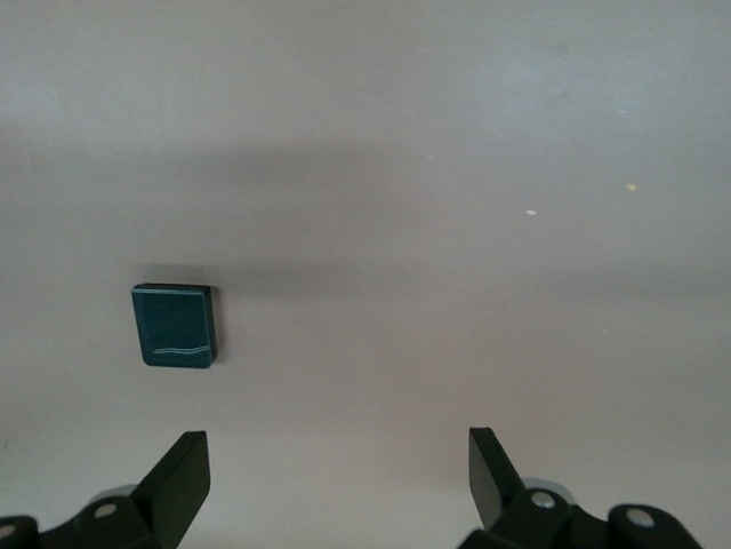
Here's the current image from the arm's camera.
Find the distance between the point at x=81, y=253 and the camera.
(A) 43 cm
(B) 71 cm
A
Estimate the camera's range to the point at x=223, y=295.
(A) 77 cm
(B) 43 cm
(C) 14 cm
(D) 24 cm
B
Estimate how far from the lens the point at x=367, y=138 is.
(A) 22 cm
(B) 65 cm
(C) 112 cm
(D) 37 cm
D
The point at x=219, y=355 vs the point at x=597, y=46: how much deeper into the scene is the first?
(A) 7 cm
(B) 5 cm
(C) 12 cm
C
